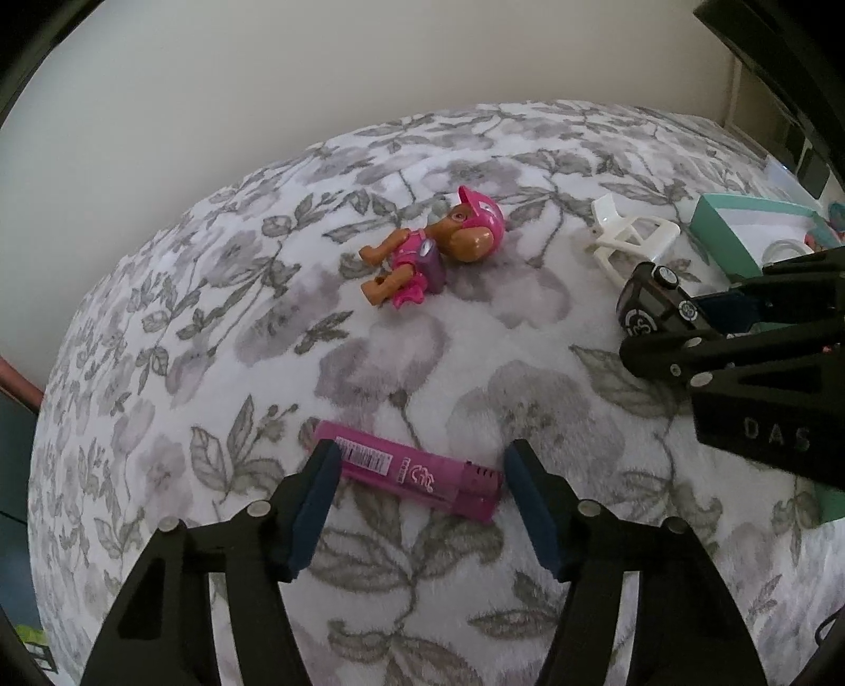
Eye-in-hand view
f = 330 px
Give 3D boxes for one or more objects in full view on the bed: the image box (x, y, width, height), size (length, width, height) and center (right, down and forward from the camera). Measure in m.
- pink toy figure: [359, 186, 146, 123]; [0.079, 0.036, 0.033]; [0.005, -0.046, 0.161] m

